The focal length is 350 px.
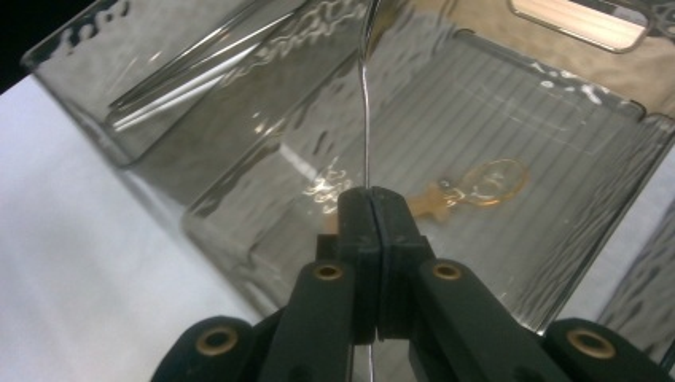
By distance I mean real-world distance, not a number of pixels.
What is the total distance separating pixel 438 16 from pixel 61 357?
355 millimetres

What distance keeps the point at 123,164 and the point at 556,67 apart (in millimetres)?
300

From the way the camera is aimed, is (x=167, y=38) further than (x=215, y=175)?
Yes

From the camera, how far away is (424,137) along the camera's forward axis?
9.94 inches

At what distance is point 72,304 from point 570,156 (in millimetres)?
360

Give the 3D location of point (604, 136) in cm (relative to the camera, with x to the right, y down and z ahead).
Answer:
(17.9, -3.7, 23.0)

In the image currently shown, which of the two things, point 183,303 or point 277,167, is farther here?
point 183,303

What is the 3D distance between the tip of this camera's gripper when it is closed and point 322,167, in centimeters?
14.0

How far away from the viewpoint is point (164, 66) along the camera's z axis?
325mm

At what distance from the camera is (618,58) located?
0.735 ft

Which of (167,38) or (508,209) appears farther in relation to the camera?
(167,38)

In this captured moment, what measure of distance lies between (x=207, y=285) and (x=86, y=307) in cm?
9.1

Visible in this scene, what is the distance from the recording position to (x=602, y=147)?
8.96 inches

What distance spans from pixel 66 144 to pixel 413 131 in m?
0.307

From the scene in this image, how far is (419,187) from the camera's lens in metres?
0.238

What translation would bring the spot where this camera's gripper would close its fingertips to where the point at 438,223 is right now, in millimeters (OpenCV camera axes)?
(57, 14, 111)

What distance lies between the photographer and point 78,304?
24.5 centimetres

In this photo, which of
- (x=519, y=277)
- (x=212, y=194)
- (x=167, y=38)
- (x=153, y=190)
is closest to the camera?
(x=212, y=194)

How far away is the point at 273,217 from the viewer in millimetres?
238

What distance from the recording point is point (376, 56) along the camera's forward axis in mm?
222

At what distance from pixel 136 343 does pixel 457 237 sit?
0.221 meters

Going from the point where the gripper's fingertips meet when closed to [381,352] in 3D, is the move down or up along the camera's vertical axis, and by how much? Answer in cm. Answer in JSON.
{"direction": "down", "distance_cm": 8.7}

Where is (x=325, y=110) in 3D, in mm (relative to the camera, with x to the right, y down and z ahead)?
(-7, -49, 212)

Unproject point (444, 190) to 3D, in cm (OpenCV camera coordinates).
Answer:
(7.2, -0.1, 23.0)

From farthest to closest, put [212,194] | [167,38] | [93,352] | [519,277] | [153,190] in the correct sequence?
[167,38] → [153,190] → [93,352] → [519,277] → [212,194]

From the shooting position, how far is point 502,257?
210 millimetres

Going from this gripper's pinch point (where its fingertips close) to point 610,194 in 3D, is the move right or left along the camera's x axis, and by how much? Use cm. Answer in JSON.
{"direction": "right", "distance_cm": 13.0}
